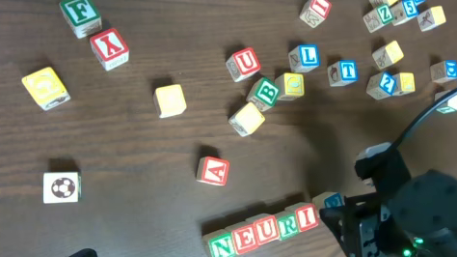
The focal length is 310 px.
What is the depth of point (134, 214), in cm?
36.9
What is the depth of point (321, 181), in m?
0.468
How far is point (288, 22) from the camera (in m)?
0.468
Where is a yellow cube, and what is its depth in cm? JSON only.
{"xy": [169, 99], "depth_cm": 36.4}
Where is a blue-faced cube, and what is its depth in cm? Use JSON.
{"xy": [304, 59], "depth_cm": 43.6}
